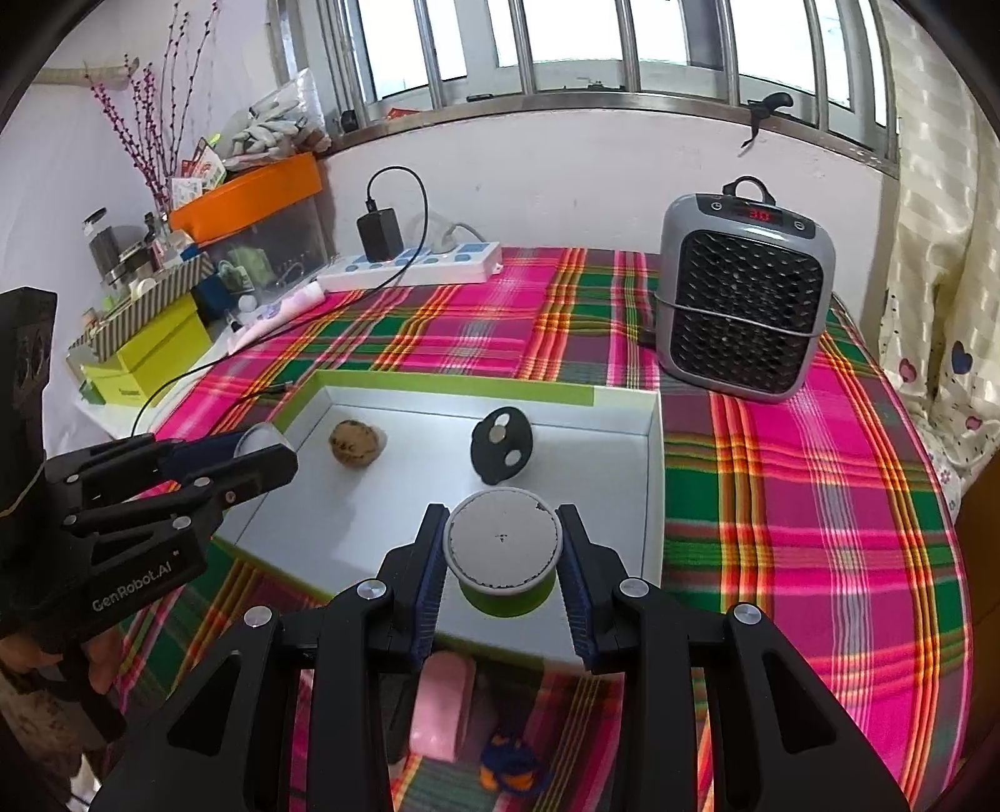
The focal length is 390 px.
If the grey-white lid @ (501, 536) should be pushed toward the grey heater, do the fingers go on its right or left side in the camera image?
Left.
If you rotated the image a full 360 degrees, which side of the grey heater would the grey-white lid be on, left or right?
Left.
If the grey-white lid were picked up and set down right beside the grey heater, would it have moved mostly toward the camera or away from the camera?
Away from the camera.
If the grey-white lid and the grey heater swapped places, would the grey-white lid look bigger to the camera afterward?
No.
